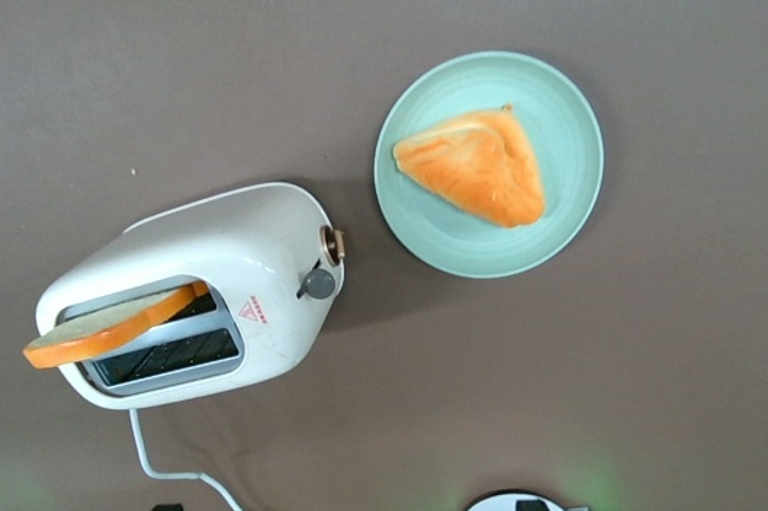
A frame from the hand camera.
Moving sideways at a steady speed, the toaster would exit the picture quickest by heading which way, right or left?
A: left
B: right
A
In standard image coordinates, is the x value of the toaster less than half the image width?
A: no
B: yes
B
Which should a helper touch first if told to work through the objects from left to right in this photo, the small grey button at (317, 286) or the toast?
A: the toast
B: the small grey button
B
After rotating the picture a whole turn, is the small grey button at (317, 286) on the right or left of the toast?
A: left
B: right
A
